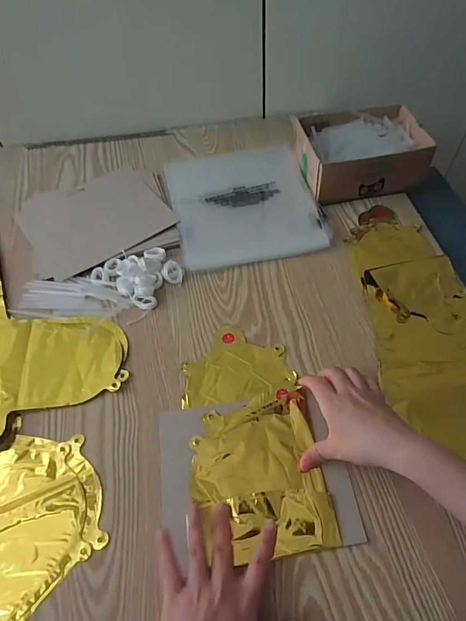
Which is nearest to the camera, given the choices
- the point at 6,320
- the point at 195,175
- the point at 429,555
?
the point at 429,555

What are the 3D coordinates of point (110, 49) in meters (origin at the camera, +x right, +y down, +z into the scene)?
(-0.190, -0.411, 0.694)

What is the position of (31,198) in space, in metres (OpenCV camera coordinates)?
(-0.312, -0.170, 0.665)

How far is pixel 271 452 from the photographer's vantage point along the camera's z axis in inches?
15.47

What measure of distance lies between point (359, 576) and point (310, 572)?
0.046 metres

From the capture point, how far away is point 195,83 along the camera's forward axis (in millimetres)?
750

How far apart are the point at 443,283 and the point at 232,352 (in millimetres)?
299

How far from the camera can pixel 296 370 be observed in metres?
0.452

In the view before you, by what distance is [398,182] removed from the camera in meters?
0.609

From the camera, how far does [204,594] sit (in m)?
0.296

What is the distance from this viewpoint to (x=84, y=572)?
347 mm

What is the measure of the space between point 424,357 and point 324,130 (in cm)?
40.8

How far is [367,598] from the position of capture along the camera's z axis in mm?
311

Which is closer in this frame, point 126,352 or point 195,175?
point 126,352

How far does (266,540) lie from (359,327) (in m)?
0.275

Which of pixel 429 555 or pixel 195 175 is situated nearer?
pixel 429 555

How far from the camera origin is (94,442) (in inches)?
16.59

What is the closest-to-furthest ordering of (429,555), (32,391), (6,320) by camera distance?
(429,555), (32,391), (6,320)

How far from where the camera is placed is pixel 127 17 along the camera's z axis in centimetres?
67.1

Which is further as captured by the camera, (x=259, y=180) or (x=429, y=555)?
(x=259, y=180)

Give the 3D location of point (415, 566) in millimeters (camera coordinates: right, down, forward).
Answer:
(172, 242, 324)

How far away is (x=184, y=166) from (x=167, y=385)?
38.4cm

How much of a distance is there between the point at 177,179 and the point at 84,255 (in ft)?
0.624
